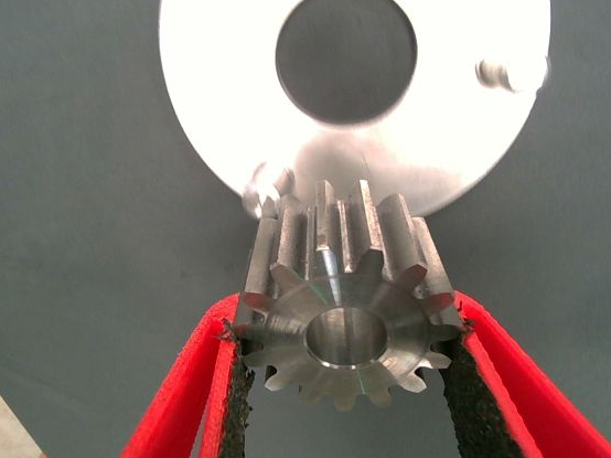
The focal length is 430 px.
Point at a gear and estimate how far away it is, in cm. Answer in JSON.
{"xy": [346, 313], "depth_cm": 8.3}
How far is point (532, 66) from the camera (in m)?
0.13
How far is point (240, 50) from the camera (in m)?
0.15
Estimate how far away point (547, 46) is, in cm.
14.1
